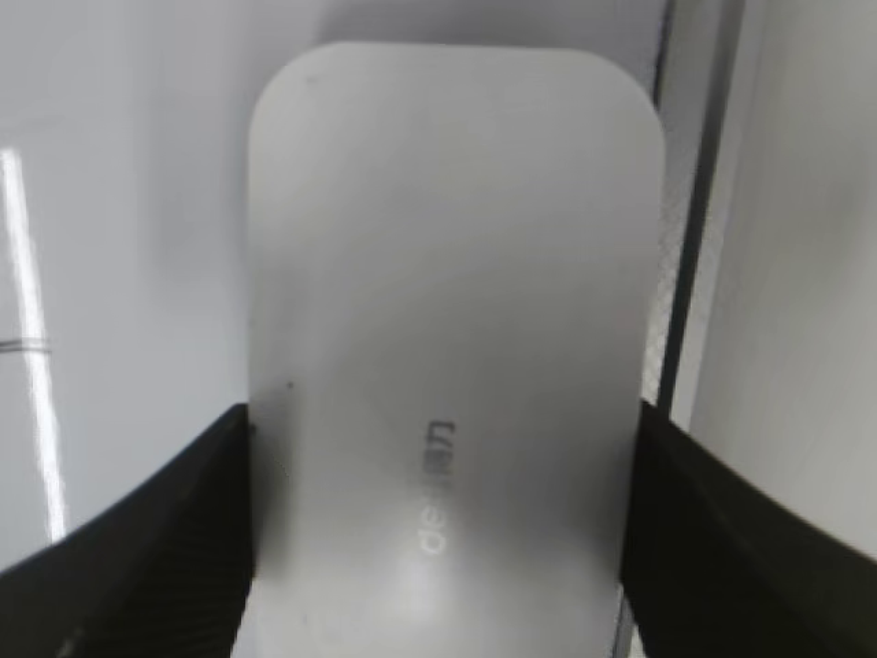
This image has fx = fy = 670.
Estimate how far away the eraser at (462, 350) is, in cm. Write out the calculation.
Actual size ≈ 5.8 cm
Edges: (251, 350), (643, 350)
Size in the image = 643 - 251 = 392 px
Depth = focal length · actual size / size in the image = 670 · 5.8 / 392 = 9.9 cm
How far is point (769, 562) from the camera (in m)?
0.071
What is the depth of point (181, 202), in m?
0.142
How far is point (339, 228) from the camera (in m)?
0.097
